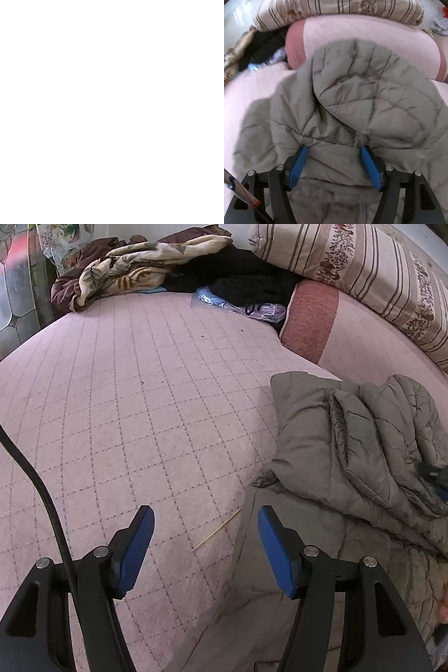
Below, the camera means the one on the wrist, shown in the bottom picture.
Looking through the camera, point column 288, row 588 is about 6 cm away.
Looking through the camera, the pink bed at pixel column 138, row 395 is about 24 cm away.
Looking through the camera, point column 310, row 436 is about 19 cm away.
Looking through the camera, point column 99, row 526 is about 15 cm away.
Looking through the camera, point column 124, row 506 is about 16 cm away.
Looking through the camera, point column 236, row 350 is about 35 cm away.
